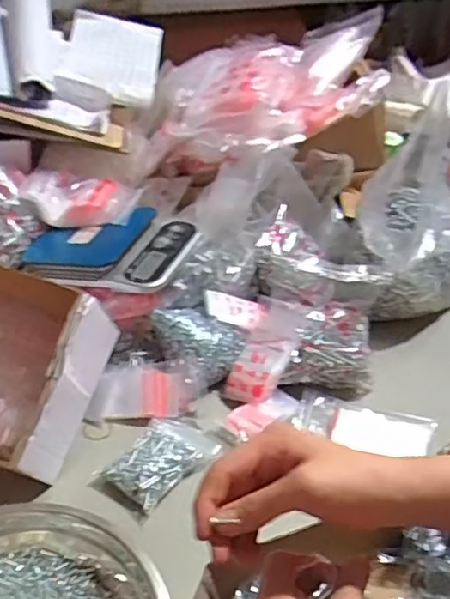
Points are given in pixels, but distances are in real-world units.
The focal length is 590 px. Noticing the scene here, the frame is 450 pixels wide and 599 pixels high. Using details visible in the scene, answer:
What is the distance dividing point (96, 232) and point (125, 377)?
7.08 inches

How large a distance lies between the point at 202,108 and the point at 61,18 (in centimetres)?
27.2

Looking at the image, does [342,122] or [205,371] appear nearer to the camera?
[205,371]

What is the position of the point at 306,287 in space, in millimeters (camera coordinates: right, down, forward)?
(98, -3, 806)

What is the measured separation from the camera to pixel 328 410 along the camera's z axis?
707 mm

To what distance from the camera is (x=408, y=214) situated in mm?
824

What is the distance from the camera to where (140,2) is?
0.992 meters

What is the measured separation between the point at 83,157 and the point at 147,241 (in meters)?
0.222

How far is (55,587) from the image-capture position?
0.485m

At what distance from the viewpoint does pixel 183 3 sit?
1.008 m

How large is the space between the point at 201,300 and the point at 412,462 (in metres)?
0.429

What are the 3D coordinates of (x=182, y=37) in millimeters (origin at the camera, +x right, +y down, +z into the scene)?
(-78, -378, 1064)

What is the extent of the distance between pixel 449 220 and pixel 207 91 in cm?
34.8

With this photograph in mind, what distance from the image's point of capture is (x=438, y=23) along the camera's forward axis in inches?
53.60

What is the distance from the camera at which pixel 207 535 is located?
1.189 ft

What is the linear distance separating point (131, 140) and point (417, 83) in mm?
502

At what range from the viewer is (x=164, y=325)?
2.361 ft

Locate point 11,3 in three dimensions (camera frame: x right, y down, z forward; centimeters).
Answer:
(-30.1, -38.1, 92.2)

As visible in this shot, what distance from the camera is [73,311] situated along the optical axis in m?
0.579
